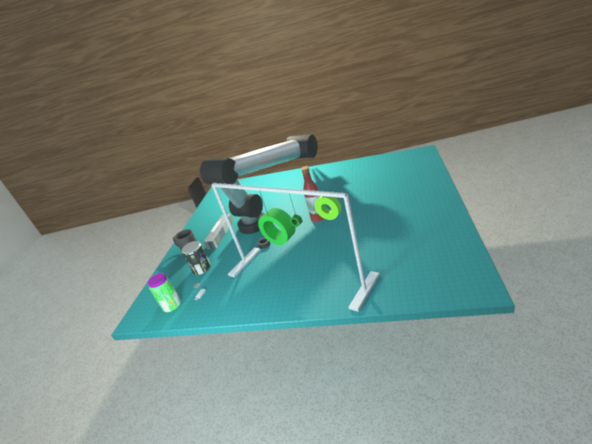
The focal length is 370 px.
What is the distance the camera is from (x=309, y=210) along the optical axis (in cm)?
147.0

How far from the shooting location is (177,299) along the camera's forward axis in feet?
4.076

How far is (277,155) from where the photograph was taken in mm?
1475

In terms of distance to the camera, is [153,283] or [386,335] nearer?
[153,283]

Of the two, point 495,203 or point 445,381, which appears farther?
point 495,203

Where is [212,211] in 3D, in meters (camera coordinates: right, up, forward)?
(-0.417, 0.053, 1.814)

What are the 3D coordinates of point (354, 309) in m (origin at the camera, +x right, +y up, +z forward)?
(0.165, -0.249, 1.038)

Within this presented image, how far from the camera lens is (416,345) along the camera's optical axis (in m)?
1.763

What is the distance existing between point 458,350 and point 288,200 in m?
1.052

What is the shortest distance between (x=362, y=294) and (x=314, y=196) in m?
0.488

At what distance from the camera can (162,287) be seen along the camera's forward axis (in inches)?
46.71

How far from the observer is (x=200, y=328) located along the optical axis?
3.734ft

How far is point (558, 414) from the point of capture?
137.3 centimetres

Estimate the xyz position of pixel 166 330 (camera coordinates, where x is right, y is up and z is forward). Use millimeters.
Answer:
(-413, -346, 1167)

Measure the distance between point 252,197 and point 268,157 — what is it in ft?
0.577

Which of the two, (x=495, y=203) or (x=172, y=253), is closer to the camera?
(x=172, y=253)

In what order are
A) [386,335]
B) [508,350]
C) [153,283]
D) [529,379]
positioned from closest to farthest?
1. [153,283]
2. [529,379]
3. [508,350]
4. [386,335]

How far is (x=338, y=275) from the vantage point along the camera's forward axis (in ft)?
3.882

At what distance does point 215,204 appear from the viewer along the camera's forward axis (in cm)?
186.9

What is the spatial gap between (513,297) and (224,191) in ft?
5.046

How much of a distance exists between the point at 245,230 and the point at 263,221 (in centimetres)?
38.2

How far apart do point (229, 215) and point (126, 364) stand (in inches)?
47.57

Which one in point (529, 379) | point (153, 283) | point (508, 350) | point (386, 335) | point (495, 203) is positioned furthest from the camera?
point (495, 203)
